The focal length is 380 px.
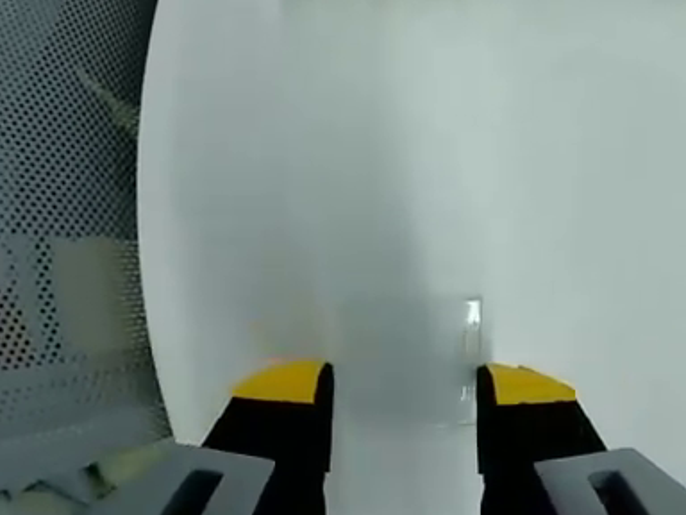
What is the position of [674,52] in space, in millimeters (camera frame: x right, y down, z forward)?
(151, -90, 104)

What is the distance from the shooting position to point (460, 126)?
12.1cm

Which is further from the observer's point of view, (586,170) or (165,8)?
(165,8)

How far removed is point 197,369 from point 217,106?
0.103 meters

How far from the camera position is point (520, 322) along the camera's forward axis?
119mm

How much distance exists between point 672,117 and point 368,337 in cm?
15.5

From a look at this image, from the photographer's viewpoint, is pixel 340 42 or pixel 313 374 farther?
pixel 340 42

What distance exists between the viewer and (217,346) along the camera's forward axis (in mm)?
136

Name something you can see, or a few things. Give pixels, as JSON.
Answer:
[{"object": "clear divider", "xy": [474, 324]}]

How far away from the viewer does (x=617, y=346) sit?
0.372 feet

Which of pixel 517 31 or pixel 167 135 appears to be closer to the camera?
pixel 517 31

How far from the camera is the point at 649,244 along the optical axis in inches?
4.34

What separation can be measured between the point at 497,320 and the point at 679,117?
4.78 inches

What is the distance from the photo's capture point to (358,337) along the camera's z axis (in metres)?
0.128

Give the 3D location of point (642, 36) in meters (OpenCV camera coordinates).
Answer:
(0.131, -0.095, 0.107)

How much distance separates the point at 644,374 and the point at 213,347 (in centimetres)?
16.9

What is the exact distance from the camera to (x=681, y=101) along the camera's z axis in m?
0.105

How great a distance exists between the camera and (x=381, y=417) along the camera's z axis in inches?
5.02
